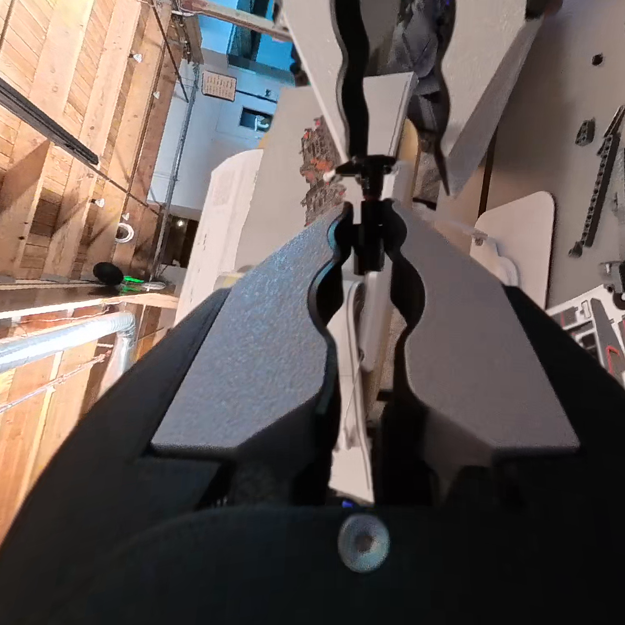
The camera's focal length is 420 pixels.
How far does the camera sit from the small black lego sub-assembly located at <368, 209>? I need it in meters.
approx. 0.130 m
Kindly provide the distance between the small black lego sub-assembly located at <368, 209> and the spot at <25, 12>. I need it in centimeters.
approx. 521.6 cm
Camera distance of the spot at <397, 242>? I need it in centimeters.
approx. 11.1 cm
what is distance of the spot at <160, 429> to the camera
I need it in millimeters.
approx. 73 mm
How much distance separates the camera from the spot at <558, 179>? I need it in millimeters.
approx. 402 mm
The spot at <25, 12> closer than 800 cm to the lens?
yes
